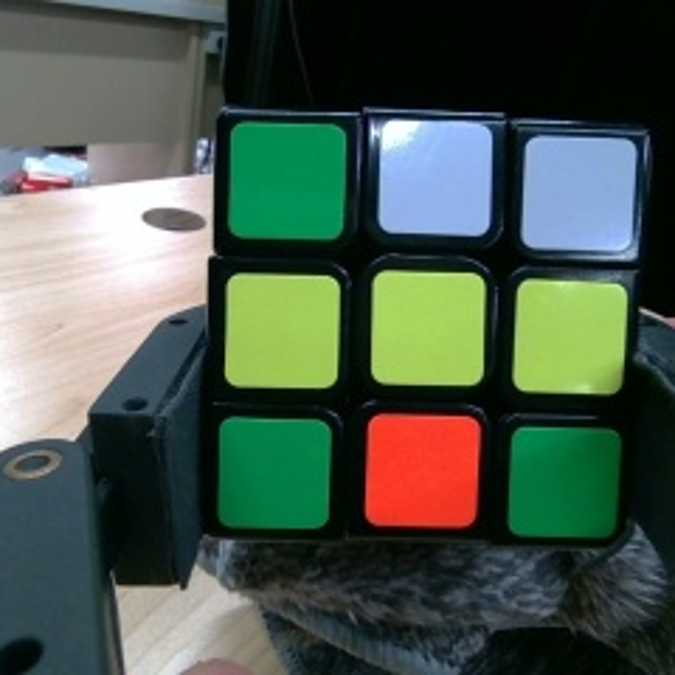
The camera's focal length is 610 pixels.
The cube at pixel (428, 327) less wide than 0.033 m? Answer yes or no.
no
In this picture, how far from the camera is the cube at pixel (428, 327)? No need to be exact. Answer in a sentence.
The cube at pixel (428, 327) sits 0.08 m from the camera.
